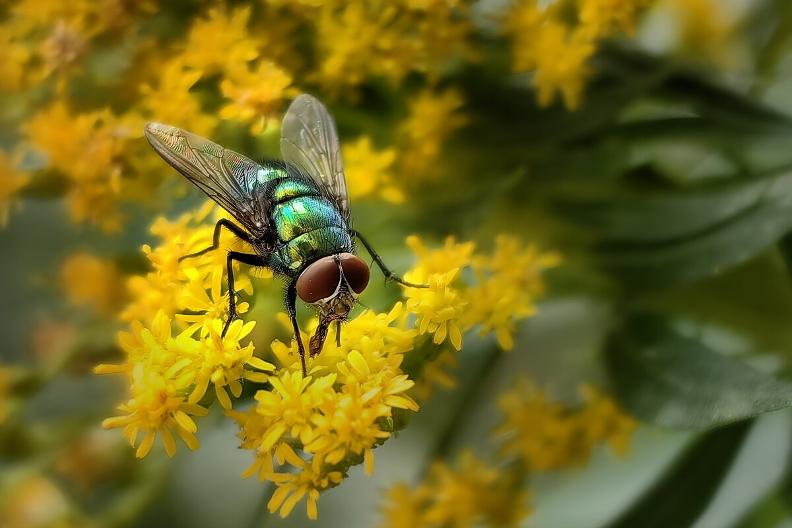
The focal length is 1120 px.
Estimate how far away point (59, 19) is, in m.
0.058
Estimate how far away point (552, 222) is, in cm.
5.9
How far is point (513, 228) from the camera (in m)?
0.060
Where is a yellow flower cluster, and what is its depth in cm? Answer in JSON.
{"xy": [334, 377], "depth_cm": 4.5}
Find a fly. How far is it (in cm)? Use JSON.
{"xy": [282, 213], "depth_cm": 5.2}
